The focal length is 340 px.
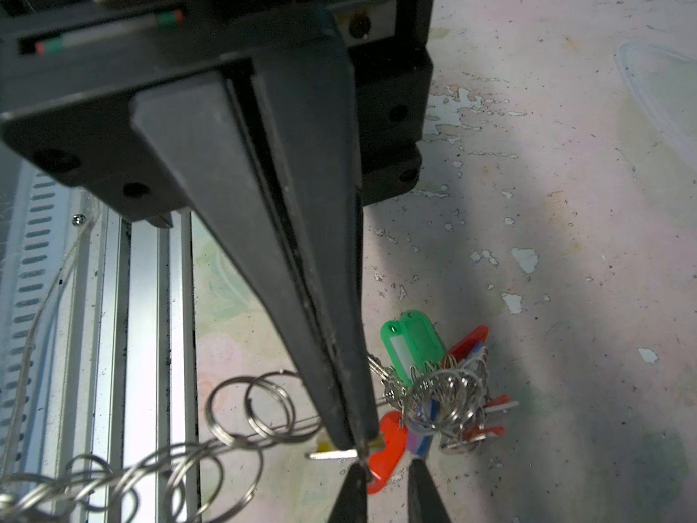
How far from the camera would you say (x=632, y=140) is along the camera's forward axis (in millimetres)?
276

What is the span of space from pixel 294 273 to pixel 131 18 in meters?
0.059

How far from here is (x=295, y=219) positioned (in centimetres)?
7.3

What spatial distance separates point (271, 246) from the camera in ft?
0.233

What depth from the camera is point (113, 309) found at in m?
0.264

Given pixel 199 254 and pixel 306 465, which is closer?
pixel 306 465

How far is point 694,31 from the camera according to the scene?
0.318m

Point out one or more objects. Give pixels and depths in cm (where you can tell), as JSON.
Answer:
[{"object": "key", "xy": [333, 454]}, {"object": "glossy green tag", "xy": [414, 340]}, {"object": "keyring", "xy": [443, 394]}, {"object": "ribbed aluminium rail", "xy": [143, 335], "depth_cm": 25.5}, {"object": "red tag", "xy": [385, 454]}]

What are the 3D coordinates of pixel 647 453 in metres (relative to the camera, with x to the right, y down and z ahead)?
(0.187, 0.112, 0.187)

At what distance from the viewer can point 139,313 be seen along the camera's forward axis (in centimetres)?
26.1

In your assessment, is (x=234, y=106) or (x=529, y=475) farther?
(x=529, y=475)

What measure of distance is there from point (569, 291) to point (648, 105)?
197 millimetres

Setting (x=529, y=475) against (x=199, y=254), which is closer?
(x=529, y=475)

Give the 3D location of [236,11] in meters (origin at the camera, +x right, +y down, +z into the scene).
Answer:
(-0.023, -0.049, 0.078)

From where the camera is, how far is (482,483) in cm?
19.1

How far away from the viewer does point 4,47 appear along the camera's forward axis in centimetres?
7.6

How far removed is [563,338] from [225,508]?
240 mm

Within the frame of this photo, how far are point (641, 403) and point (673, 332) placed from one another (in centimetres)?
5.6
